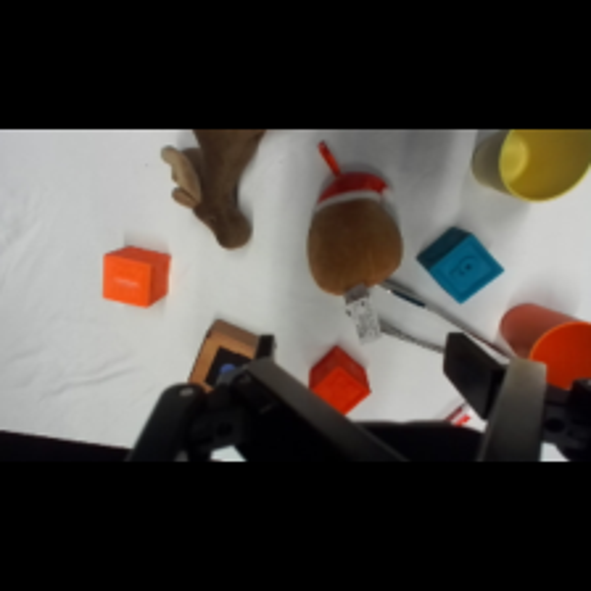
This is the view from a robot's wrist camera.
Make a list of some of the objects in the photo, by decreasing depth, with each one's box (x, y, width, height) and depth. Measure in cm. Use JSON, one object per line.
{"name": "brown cardboard box", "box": [190, 322, 69, 71], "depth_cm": 39.6}
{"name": "orange cube block", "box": [309, 346, 63, 68], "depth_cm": 39.4}
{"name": "orange cup", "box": [501, 303, 90, 87], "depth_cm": 37.6}
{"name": "orange cube block", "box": [103, 248, 68, 61], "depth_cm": 36.2}
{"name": "yellow cup", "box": [472, 129, 119, 74], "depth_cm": 34.1}
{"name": "blue cube block", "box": [417, 227, 87, 76], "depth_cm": 33.6}
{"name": "brown plush toy", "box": [161, 129, 103, 119], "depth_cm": 32.7}
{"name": "brown plush toy", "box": [309, 145, 95, 151], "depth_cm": 30.9}
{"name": "brown moose plush", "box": [164, 129, 240, 167], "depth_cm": 30.9}

